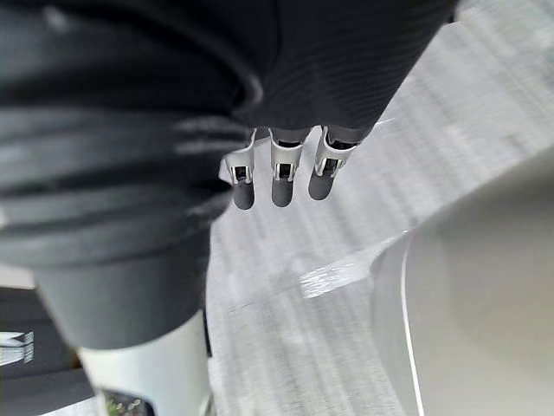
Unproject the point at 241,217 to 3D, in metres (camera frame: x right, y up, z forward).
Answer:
(-0.075, 0.002, 0.725)

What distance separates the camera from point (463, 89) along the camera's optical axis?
1.840 ft

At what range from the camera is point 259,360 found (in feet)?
2.015

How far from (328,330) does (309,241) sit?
0.199m

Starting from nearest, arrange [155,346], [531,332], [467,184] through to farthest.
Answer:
[155,346] < [531,332] < [467,184]

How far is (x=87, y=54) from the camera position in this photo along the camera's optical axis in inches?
1.49

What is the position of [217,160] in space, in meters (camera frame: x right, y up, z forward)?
(-0.012, 0.013, 0.061)

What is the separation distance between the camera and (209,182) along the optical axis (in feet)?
0.200

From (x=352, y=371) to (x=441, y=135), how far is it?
524mm

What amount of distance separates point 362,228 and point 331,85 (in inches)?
21.68

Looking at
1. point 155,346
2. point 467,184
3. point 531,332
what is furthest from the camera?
point 467,184

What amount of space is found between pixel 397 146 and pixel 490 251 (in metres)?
0.464

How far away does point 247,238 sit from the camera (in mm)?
702

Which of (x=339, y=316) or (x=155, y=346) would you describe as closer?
(x=155, y=346)

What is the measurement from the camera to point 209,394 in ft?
0.268

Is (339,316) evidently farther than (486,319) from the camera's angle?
Yes

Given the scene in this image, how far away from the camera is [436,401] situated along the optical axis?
0.195 meters

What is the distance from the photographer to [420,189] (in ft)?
1.810

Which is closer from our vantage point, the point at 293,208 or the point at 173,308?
the point at 173,308

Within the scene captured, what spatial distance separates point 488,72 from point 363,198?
14.45 inches

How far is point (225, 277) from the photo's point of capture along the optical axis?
705mm

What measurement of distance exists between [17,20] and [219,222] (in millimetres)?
728

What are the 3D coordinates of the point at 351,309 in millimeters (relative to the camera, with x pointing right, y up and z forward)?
(175, -194, 554)
